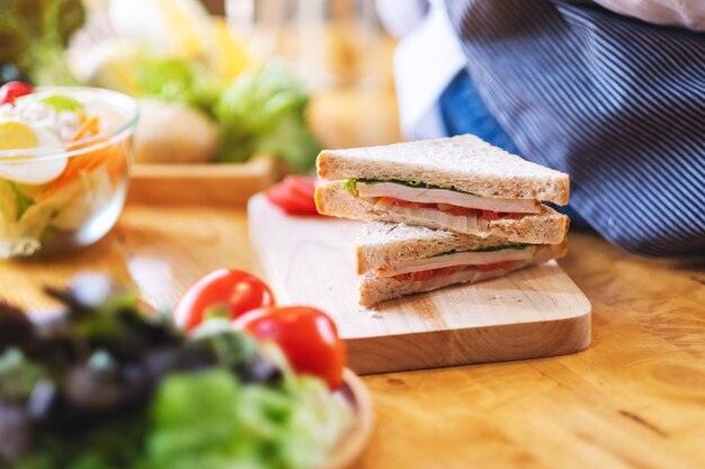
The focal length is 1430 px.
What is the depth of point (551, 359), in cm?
73.9
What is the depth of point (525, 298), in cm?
76.0
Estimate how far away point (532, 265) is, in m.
0.801
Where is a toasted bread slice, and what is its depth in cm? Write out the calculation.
Location: (449, 169)
Edges: (319, 155), (567, 180)
Apparent span = √((567 - 319)² + (180 - 155)²) = 249 px
Actual span ≈ 13.5 cm
Distance from the camera = focal length × actual span / apparent span = 1430 × 13.5 / 249 = 77.5 cm
